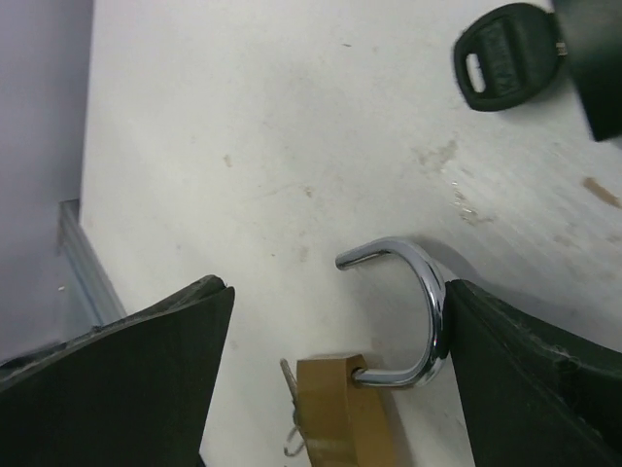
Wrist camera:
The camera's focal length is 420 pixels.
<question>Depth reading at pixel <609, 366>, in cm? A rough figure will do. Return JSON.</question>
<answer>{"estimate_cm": 7}</answer>
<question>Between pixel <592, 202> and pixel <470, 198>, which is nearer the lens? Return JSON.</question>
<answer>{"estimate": "pixel <592, 202>"}</answer>
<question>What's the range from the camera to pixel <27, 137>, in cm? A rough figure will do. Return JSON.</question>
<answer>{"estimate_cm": 45}</answer>
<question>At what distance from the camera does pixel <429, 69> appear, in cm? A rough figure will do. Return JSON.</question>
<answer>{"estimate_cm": 15}</answer>
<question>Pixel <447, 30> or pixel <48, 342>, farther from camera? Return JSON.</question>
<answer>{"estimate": "pixel <48, 342>"}</answer>
